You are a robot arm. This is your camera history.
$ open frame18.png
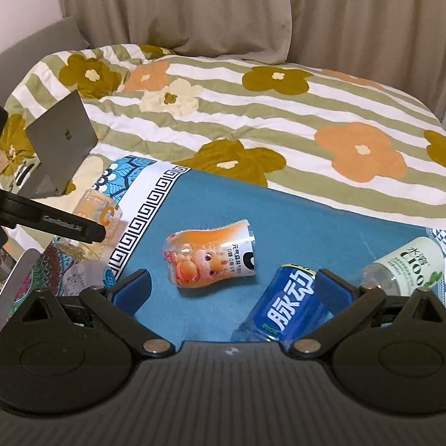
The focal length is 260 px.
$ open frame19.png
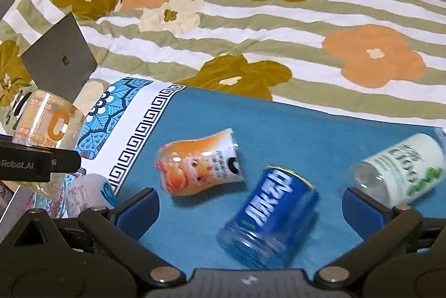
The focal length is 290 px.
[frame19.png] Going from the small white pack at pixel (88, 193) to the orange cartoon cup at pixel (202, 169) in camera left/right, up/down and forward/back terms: 0.118 m to the right, 0.028 m up and 0.021 m forward.
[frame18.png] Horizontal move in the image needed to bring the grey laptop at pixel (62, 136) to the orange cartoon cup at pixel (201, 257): right.
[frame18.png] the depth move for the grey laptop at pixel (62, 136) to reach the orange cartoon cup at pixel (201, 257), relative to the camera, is closer
